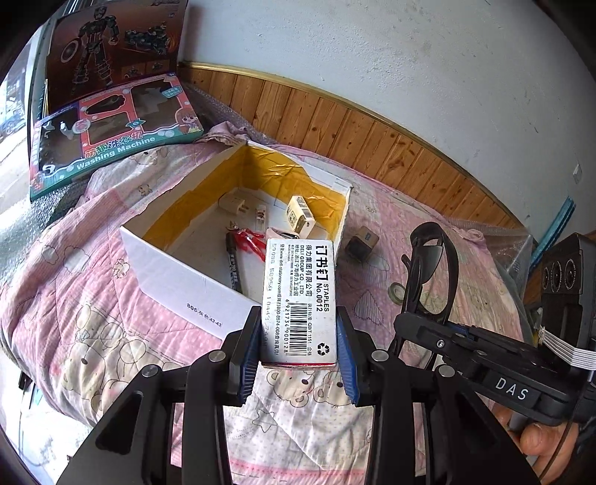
Prompt: the small carton at pixel [298, 287], width
Answer in inches.
Response: 1.4

Prompt: Distance from the white cardboard box at pixel [174, 243] to the small carton at pixel [298, 287]? Answer in inches.
Response: 11.2

